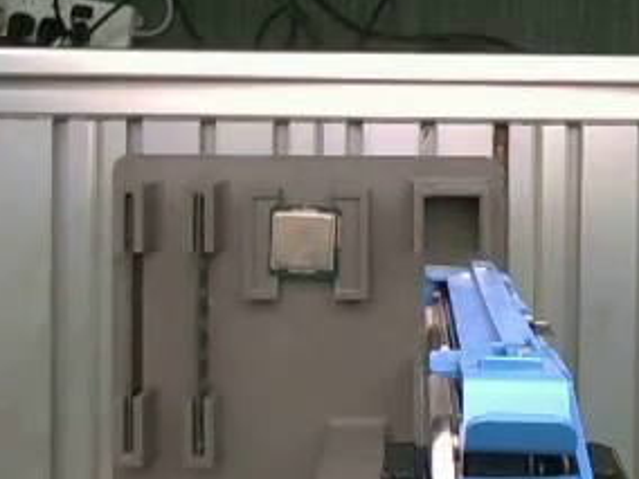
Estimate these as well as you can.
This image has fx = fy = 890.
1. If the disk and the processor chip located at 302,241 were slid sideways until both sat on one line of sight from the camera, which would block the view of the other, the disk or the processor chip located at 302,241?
the disk
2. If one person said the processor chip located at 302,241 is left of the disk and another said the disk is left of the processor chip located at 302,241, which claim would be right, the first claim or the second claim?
the first claim
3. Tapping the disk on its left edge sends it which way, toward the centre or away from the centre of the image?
away from the centre
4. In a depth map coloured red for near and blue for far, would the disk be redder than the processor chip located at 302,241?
yes
